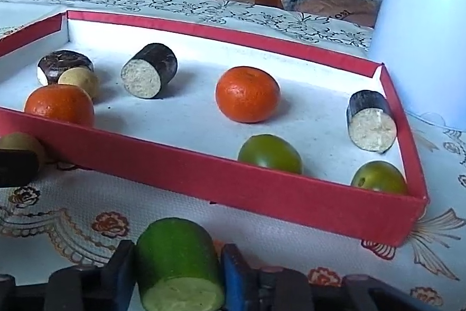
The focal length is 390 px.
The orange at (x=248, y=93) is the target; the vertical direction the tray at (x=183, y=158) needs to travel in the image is up.
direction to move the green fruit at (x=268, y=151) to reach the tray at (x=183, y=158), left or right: left
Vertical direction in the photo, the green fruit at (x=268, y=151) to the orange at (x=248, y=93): up.
